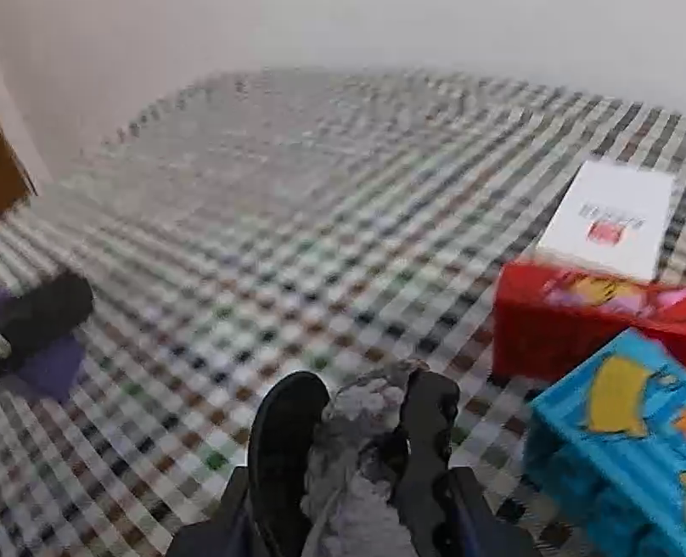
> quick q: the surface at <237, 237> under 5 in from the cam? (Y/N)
N.
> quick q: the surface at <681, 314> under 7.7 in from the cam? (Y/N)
Y.
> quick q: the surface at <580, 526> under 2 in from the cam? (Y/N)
N.
